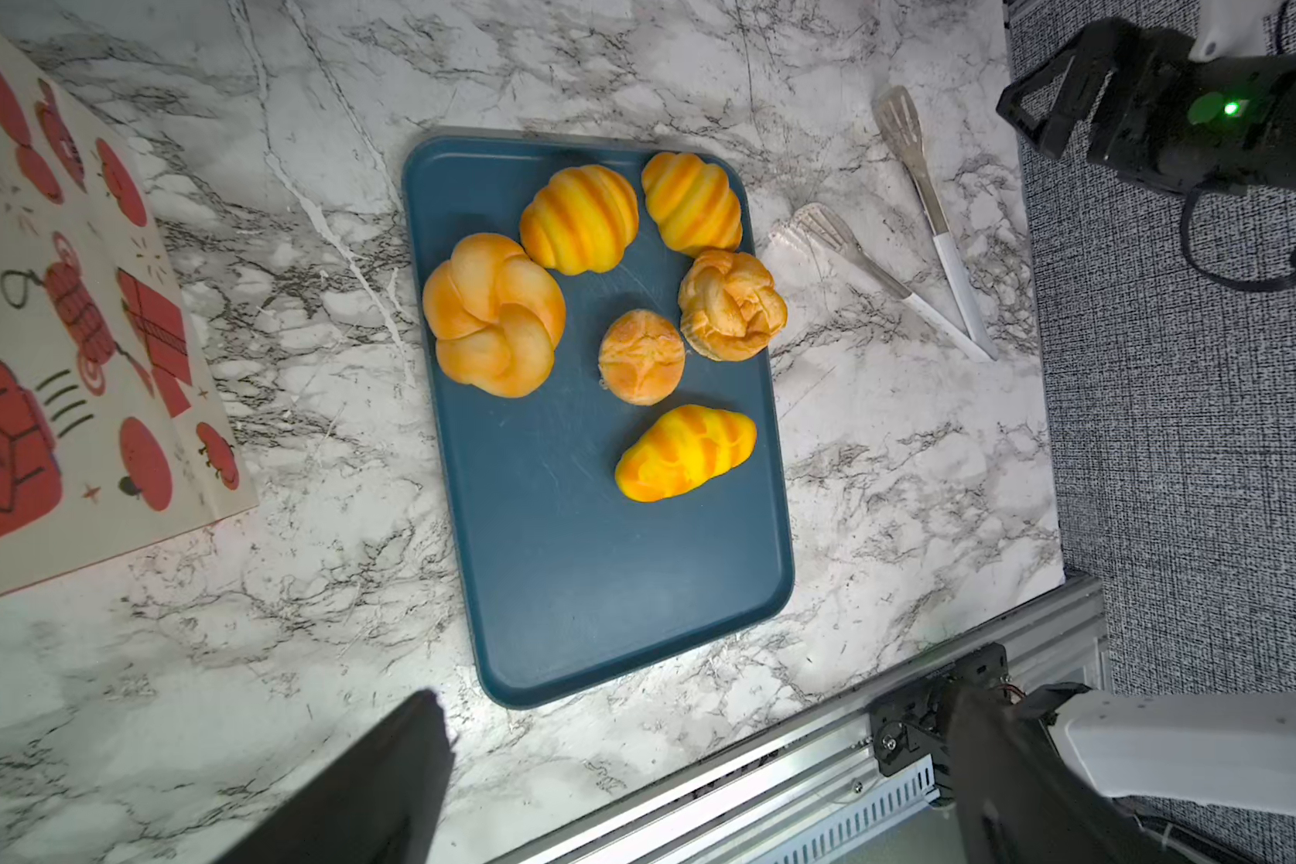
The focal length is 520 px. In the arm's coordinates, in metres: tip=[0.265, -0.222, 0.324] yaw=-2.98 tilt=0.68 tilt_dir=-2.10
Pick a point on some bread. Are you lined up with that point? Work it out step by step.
Bread: at (496, 315)
Going straight down, the gripper lands at: (492, 515)
Offset right in the image ≈ -0.003 m
Offset up in the image ≈ 0.127 m
Image right, in the arm's axes = (cos(yaw), sin(yaw)) = (cos(-2.98), sin(-2.98)) = (-0.987, -0.161)
Image up, in the arm's axes = (-sin(yaw), cos(yaw)) = (0.161, -0.987)
Move = offset right × image right + offset up × image up = -0.003 × (-0.987, -0.161) + 0.127 × (0.161, -0.987) = (0.023, -0.125) m
Target = tip + move = (0.265, -0.222) + (0.023, -0.125) = (0.288, -0.347) m
Length of the move = √(0.023² + (-0.125)²) = 0.127 m
Lined up (within 0.02 m)? 0.127 ≥ 0.02, so no
